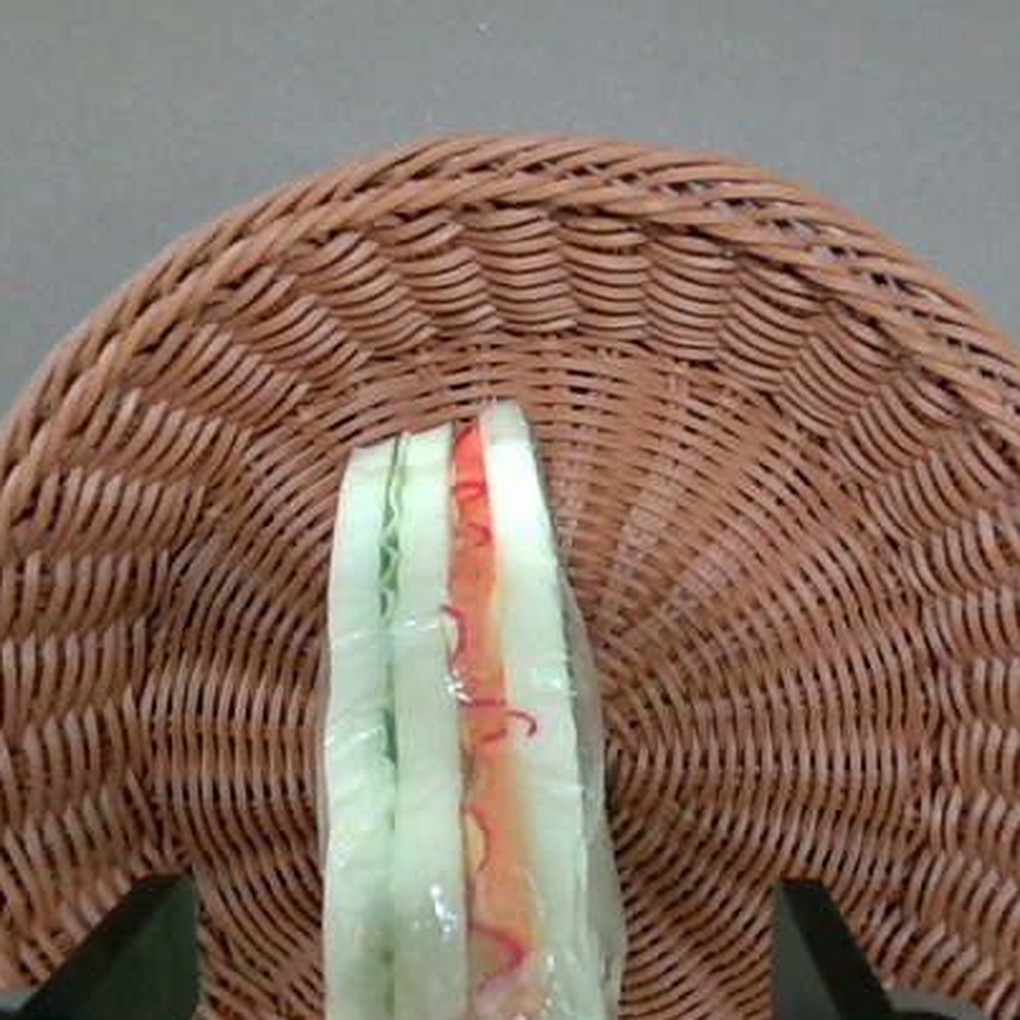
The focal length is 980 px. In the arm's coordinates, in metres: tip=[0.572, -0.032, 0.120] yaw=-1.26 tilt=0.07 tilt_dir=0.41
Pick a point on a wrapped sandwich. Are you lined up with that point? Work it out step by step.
Wrapped sandwich: pixel (459, 798)
Going straight down, the gripper lands at: (492, 884)
Gap right in the image ≈ -0.007 m
Gap up in the image ≈ 0.012 m
Image right, in the arm's axes = (cos(yaw), sin(yaw)) = (cos(-1.26), sin(-1.26)) = (0.306, -0.952)
Image up, in the arm's axes = (-sin(yaw), cos(yaw)) = (0.952, 0.306)
Move = gap right * image right + gap up * image up = -0.007 * (0.306, -0.952) + 0.012 * (0.952, 0.306) = (0.009, 0.010) m
Target = tip + move = (0.572, -0.032) + (0.009, 0.010) = (0.581, -0.022) m
Distance to move = sqrt(0.009^2 + 0.010^2) = 0.013 m
Lined up (within 0.02 m)? 0.013 < 0.02, so yes
